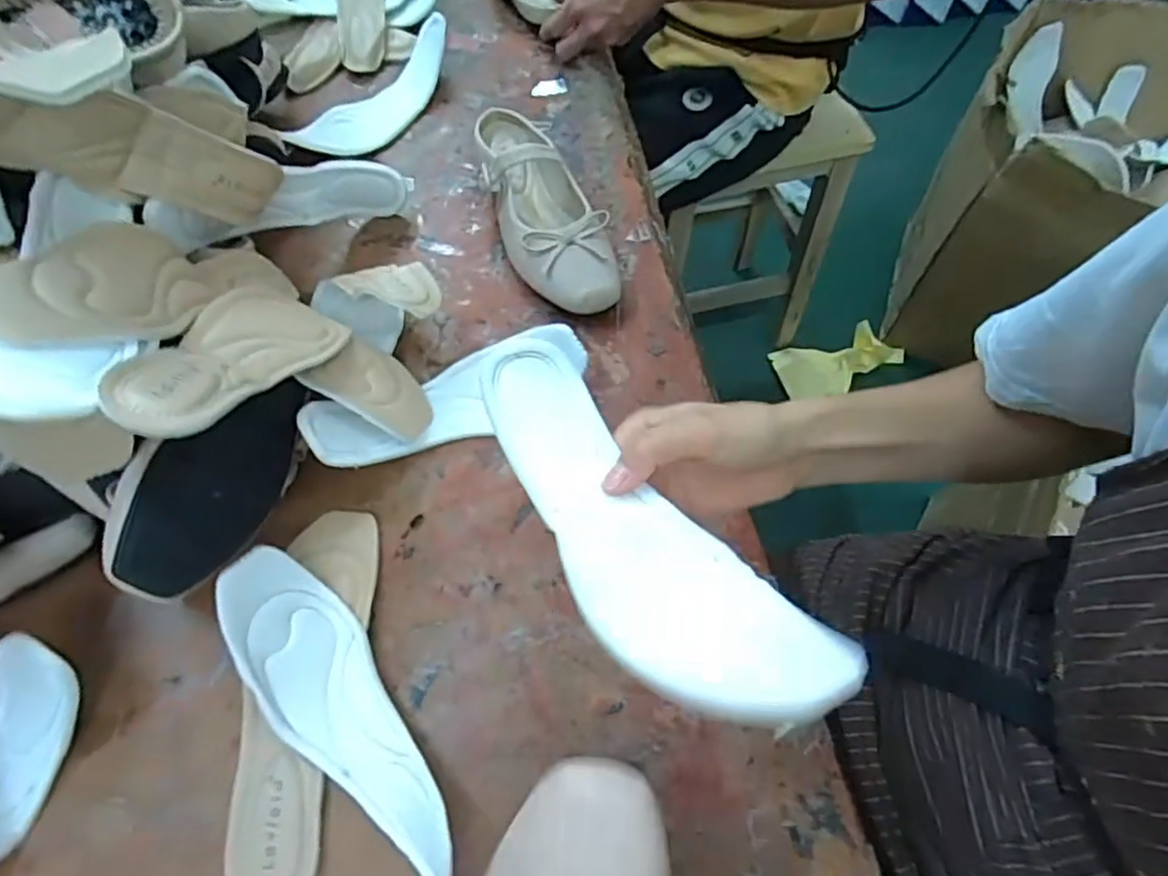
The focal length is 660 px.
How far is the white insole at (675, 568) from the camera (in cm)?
30.0
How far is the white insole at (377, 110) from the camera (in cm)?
66.2
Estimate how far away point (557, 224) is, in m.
0.548
